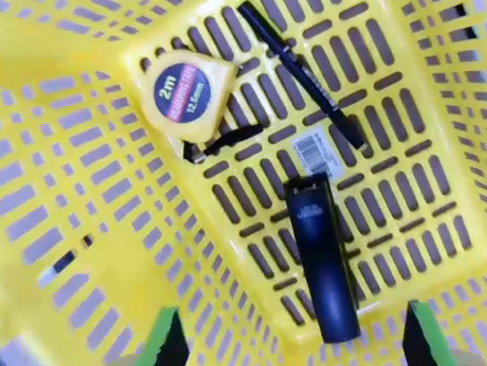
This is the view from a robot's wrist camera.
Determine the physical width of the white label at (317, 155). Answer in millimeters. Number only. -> 24
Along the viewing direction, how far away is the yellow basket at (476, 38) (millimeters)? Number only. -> 176
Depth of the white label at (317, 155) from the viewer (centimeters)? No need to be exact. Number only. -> 28
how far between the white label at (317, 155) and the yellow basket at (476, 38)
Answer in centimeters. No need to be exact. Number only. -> 14
